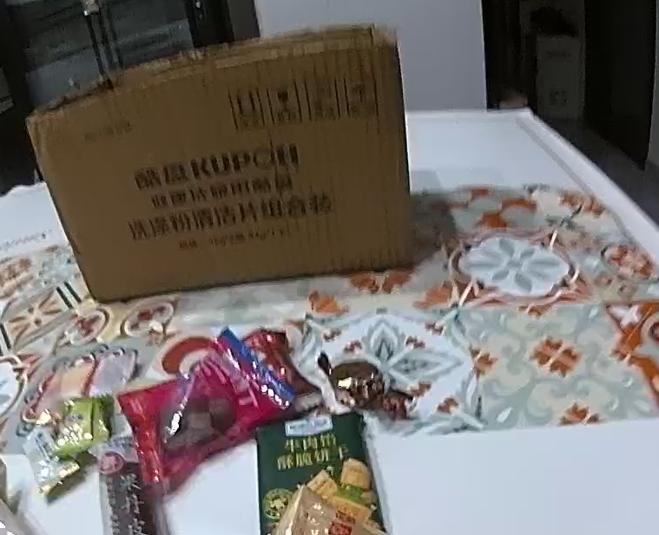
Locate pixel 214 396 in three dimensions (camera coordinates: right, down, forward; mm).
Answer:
(-52, 57, 232)

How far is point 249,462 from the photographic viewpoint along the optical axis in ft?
0.743

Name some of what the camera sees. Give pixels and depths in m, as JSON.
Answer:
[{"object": "cardboard box", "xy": [235, 172], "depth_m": 0.318}]

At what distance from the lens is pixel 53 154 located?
1.014ft

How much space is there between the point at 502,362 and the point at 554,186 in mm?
260

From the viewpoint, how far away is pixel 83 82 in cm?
155.0

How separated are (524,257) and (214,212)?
20.7 centimetres

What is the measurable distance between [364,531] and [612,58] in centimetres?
333.7

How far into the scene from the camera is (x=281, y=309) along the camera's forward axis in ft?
1.087

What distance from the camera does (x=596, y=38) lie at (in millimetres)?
2880

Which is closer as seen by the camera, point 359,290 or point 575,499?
point 575,499

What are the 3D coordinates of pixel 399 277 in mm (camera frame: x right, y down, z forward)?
(45, 6, 346)

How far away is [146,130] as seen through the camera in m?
0.303

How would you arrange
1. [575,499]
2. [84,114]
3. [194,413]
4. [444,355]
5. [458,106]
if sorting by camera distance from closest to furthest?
[575,499] → [194,413] → [444,355] → [84,114] → [458,106]

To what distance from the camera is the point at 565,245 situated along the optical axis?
364mm

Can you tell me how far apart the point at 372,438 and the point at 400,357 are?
0.190 ft

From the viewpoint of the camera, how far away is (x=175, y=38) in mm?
1481

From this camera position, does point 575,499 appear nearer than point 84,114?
Yes
